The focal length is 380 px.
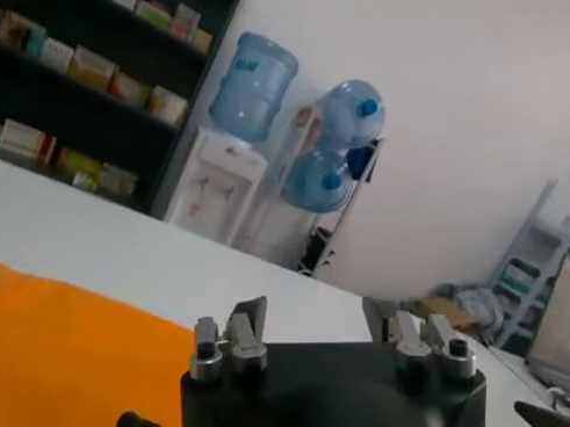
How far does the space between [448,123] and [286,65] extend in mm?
1055

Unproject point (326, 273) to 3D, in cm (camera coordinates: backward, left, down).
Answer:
(-217.9, -24.1, 34.1)

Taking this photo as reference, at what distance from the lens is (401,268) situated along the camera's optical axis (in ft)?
7.509

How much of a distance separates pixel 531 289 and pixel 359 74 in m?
1.685

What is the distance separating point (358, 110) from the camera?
1.503 metres

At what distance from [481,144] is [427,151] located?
344mm

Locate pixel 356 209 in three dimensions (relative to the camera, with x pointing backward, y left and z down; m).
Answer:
(-2.108, -0.400, -0.022)

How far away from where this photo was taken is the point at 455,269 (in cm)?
238.5

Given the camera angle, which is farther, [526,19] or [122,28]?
[526,19]

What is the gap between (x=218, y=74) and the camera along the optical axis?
1741 mm

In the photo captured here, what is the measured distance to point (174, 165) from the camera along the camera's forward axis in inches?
65.51

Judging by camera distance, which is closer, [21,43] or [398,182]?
[21,43]

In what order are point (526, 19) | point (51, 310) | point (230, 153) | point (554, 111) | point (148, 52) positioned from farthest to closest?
1. point (554, 111)
2. point (526, 19)
3. point (148, 52)
4. point (230, 153)
5. point (51, 310)

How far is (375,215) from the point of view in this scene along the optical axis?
2143 mm

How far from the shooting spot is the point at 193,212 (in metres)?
1.557

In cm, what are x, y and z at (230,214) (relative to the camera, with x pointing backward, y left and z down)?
(-159.4, 22.3, 0.3)

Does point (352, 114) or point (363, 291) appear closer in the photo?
point (352, 114)

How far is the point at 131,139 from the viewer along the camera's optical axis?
1.717 m

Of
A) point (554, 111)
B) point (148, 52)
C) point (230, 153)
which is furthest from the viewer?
point (554, 111)

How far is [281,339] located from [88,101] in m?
1.585

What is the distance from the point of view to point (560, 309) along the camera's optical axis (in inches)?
30.59

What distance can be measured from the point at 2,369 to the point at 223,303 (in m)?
0.235

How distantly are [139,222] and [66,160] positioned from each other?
129.4 centimetres
